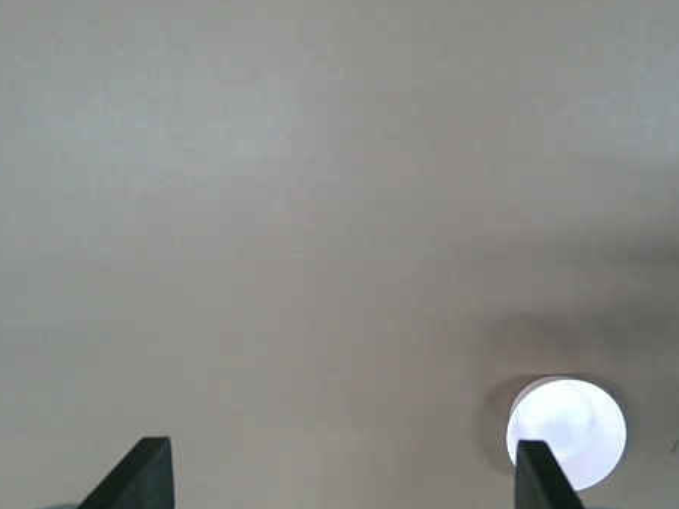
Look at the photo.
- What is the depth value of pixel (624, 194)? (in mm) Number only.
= 564
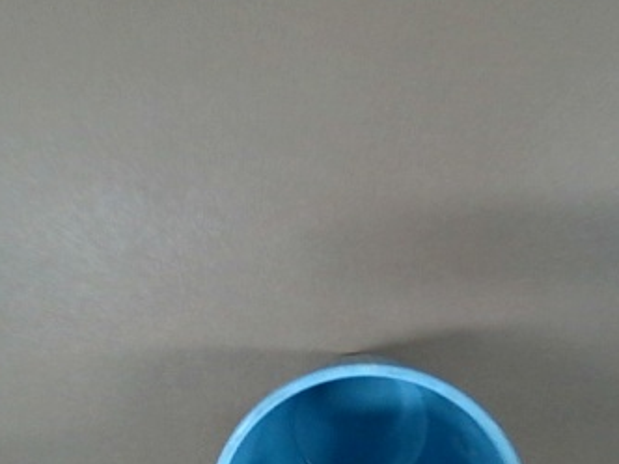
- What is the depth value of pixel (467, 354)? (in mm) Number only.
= 271
